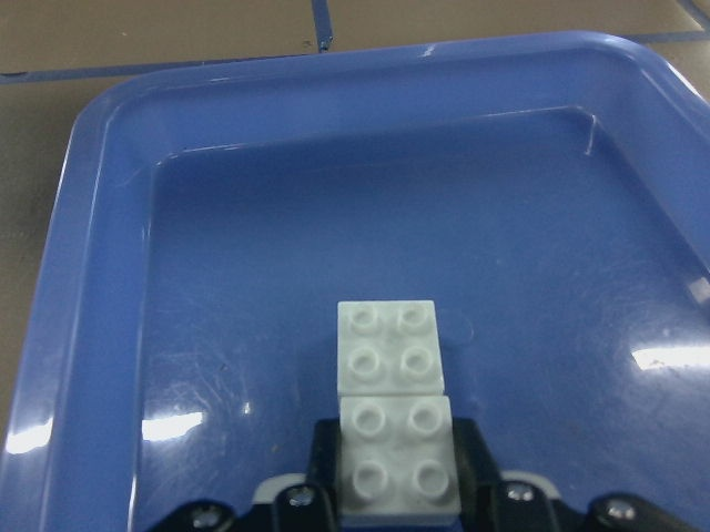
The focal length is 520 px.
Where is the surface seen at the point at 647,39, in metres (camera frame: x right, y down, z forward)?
(0.174, -0.136, 0.307)

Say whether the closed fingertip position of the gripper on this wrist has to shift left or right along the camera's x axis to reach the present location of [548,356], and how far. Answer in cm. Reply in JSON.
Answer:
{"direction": "right", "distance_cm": 5.5}

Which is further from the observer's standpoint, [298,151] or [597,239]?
[298,151]

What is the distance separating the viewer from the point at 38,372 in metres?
0.144

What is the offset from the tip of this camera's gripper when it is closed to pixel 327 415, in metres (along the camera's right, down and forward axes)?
(-0.021, -0.009, 0.008)

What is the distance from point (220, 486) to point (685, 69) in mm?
315

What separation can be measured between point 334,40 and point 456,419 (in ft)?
0.787

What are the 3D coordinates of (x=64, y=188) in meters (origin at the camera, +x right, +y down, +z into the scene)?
(-0.106, -0.028, 0.187)

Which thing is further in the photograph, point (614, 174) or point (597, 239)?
point (614, 174)

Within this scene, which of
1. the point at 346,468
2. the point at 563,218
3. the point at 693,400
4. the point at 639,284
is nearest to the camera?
the point at 346,468

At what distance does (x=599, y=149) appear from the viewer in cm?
24.5

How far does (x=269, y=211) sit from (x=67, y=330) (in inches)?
3.72

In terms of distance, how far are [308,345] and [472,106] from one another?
0.490 feet

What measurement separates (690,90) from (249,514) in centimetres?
23.8

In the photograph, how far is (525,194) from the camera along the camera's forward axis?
0.746 feet

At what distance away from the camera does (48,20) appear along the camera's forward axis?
1.059 ft

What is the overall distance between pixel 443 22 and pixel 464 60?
9.5 centimetres

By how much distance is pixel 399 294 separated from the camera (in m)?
0.196

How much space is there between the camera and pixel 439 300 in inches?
7.66

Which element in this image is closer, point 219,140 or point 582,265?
point 582,265

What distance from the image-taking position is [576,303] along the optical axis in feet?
0.636

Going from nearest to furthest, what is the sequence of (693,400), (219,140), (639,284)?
(693,400), (639,284), (219,140)

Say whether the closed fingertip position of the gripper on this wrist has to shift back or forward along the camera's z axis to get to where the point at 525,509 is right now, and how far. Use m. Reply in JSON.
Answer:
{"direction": "back", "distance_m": 0.053}

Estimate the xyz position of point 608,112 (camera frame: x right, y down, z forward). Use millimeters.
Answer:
(122, -75, 250)

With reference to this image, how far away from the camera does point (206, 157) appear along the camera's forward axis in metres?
0.242

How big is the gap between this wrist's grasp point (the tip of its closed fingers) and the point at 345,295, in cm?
6.1

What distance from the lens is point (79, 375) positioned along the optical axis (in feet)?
0.495
